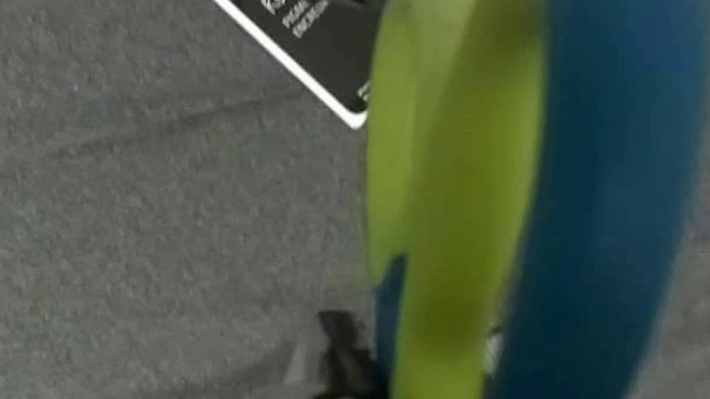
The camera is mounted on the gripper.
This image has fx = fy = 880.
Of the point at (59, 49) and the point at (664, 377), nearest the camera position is the point at (59, 49).
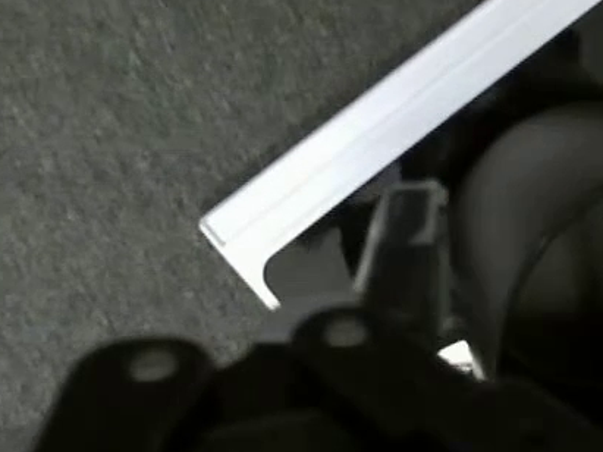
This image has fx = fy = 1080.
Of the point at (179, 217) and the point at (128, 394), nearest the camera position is the point at (128, 394).
